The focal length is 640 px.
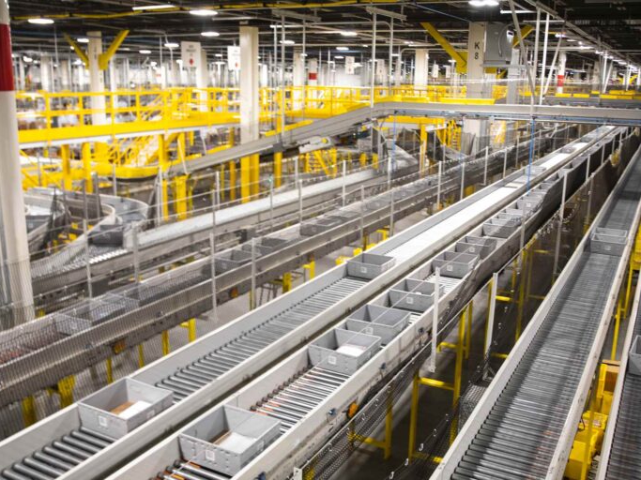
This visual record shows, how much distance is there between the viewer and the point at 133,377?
5881 millimetres

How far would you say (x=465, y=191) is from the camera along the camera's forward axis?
1774 cm

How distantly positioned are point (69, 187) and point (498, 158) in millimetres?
12705

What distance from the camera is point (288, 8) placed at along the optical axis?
1394 cm

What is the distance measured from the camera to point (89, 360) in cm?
669

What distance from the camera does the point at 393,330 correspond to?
7005mm

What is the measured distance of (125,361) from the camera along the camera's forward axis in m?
9.27

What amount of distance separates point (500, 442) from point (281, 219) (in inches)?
287

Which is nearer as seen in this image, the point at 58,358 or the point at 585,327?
the point at 58,358

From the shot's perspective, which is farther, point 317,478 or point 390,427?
point 390,427

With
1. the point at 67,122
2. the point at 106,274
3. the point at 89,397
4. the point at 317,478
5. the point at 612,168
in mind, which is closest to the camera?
the point at 317,478

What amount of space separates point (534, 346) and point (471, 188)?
11602 mm

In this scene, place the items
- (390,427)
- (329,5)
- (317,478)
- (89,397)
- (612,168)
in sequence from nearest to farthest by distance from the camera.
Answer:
(317,478) < (89,397) < (390,427) < (329,5) < (612,168)

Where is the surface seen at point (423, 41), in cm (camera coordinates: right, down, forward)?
(402, -772, 2473)

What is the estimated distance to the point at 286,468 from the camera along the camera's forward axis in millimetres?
4933

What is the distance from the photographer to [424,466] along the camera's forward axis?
499 centimetres

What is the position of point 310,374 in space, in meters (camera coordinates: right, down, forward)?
(-0.10, 1.33, 6.33)

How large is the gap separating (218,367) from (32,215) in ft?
28.7

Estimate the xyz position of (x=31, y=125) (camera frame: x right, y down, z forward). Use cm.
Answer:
(-1200, -478, 2696)

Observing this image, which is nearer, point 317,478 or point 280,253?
point 317,478

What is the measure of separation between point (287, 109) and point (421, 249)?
16052 mm

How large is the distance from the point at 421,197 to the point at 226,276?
274 inches

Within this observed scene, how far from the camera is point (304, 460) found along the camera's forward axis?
5.08 meters
